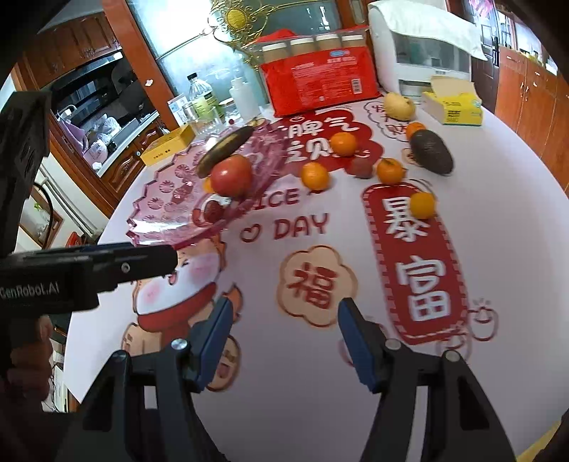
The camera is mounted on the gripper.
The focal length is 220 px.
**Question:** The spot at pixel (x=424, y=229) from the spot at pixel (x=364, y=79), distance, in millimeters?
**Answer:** From the spot at pixel (x=424, y=229) to the spot at pixel (x=364, y=79) it is 438 mm.

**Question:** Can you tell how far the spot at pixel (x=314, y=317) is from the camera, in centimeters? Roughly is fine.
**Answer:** The z-distance from the camera to the spot at pixel (x=314, y=317) is 20 cm.

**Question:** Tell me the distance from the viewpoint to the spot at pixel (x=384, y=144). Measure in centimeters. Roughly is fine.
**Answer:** From where the picture was taken, the spot at pixel (x=384, y=144) is about 32 cm away.

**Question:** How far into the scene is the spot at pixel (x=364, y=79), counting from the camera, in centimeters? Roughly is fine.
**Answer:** From the lens, the spot at pixel (x=364, y=79) is about 40 cm away.

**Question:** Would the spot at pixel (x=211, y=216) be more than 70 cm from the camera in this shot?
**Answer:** no

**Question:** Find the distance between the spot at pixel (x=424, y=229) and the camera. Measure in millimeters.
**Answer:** The distance from the camera to the spot at pixel (x=424, y=229) is 216 mm.

